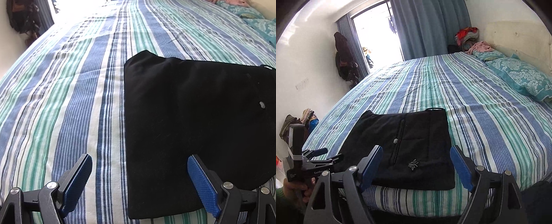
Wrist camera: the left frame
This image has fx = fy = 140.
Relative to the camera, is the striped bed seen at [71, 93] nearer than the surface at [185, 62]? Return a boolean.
False
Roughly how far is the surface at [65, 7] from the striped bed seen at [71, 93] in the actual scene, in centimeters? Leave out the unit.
315.3
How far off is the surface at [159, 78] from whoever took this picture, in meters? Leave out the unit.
0.197
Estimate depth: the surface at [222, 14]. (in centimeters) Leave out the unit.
74.0
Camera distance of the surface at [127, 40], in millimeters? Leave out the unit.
410
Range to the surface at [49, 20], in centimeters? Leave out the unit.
175.7
